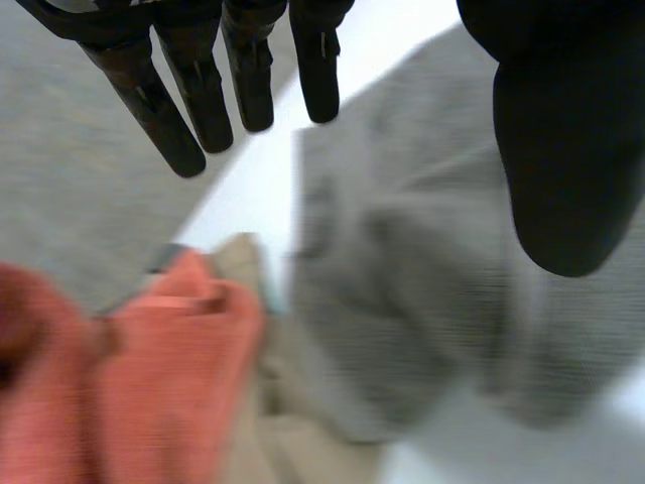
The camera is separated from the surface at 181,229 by 0.619 m.
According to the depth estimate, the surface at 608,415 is 0.163 m from the camera.
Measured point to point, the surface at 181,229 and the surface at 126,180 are 0.107 m apart.
